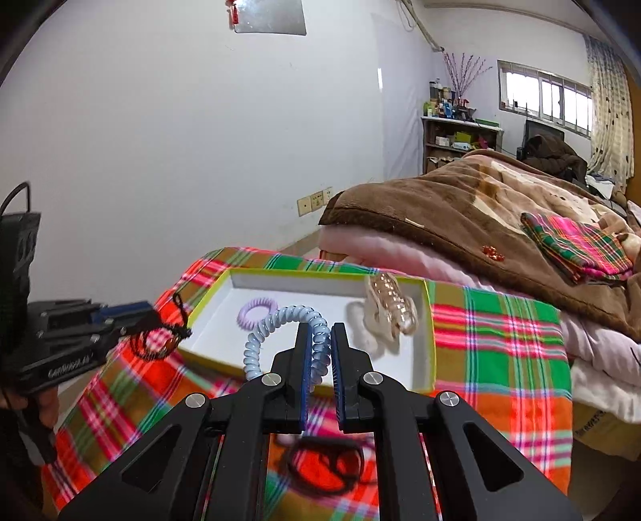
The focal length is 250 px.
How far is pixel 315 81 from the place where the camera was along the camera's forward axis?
97.8 centimetres

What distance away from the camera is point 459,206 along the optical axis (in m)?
0.505

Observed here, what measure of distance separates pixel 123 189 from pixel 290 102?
0.807 meters

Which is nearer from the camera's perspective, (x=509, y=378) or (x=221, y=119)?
(x=509, y=378)

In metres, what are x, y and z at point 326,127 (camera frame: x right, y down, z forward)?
(0.043, -0.746, 1.148)

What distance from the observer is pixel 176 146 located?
71.1cm

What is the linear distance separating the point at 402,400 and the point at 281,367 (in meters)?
0.045

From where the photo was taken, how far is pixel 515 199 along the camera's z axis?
1.941 ft

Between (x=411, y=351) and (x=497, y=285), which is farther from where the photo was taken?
(x=497, y=285)

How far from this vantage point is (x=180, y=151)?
72.8 cm

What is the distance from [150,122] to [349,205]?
76.0 centimetres

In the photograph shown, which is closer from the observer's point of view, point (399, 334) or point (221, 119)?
point (399, 334)

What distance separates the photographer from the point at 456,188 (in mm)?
563

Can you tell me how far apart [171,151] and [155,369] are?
2.601ft

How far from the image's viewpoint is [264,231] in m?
1.139

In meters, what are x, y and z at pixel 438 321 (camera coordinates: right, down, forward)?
(0.144, 0.063, 0.268)

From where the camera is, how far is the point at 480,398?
0.179 m
